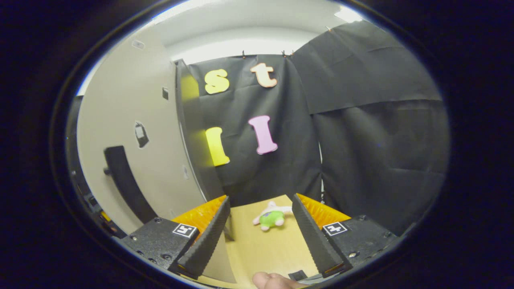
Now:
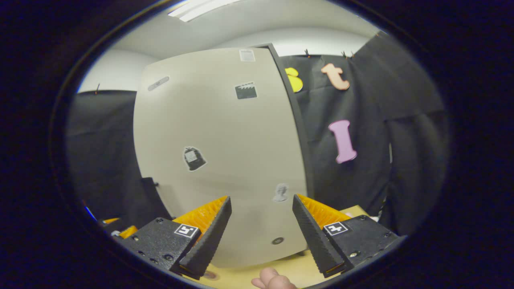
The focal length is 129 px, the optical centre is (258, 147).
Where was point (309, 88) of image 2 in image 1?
[235, 87]
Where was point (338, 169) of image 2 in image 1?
[259, 161]
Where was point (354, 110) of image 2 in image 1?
[278, 106]
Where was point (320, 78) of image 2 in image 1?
[248, 77]
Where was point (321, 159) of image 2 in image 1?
[240, 151]
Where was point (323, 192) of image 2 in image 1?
[246, 183]
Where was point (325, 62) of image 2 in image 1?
[257, 61]
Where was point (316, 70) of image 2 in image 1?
[246, 70]
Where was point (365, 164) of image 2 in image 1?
[290, 155]
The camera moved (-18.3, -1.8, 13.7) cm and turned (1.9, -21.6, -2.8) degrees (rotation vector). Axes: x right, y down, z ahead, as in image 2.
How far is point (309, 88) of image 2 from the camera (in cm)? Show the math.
In image 1: (235, 87)
Lens distortion: too large to triangulate
Depth by eye ≈ 82.9 cm
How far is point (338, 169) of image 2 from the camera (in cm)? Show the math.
In image 1: (259, 161)
Lens distortion: too large to triangulate
Depth by eye ≈ 73.7 cm
